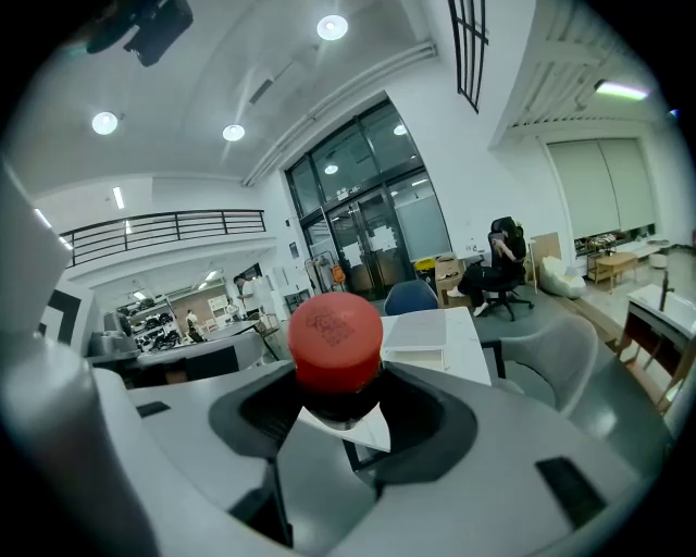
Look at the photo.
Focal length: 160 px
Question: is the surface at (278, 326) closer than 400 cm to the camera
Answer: Yes.

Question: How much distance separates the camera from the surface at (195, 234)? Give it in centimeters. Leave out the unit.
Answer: 308.4

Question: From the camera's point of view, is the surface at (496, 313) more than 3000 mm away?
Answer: No.

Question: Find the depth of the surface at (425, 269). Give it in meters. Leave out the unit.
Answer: 2.913

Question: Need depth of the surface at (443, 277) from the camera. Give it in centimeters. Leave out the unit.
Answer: 226.9

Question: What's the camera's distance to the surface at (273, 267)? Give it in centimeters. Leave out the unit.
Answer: 509.5

